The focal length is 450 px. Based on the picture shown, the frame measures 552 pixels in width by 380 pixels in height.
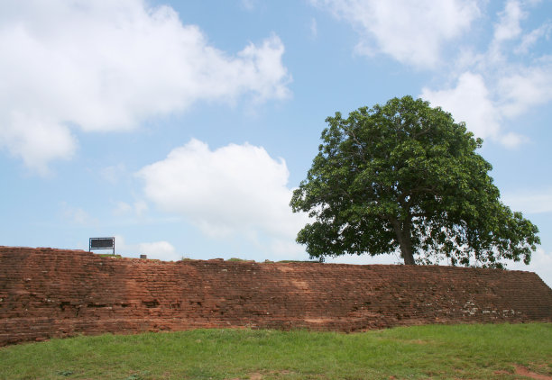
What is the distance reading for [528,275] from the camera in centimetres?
1702

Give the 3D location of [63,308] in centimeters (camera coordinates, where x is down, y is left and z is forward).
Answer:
(264, 472, 1008)

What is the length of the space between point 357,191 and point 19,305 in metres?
12.9

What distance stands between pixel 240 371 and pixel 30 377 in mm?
3390

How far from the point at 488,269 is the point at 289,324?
28.7ft

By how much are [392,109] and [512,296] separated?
8.41m

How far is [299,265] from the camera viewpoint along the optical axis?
1305 cm

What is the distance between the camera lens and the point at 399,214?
17828 millimetres

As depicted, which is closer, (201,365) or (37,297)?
(201,365)

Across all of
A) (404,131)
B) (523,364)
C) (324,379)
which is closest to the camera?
(324,379)

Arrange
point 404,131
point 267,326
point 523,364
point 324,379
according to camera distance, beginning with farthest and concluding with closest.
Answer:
point 404,131
point 267,326
point 523,364
point 324,379

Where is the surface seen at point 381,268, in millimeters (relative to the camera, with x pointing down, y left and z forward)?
(2438, -3246, 14000)

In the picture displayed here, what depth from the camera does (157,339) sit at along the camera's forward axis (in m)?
9.45

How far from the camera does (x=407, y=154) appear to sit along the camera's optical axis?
58.1ft

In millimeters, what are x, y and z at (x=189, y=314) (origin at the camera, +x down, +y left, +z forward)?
(2993, 2064, 10859)

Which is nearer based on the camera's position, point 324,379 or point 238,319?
point 324,379

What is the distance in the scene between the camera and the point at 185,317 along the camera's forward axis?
10.8 meters

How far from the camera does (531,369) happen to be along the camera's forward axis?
27.9 feet

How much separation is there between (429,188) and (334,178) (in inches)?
152

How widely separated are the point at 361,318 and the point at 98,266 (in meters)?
6.93

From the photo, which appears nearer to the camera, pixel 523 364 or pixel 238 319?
pixel 523 364

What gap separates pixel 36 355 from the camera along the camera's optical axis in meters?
8.36

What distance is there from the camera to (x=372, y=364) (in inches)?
333
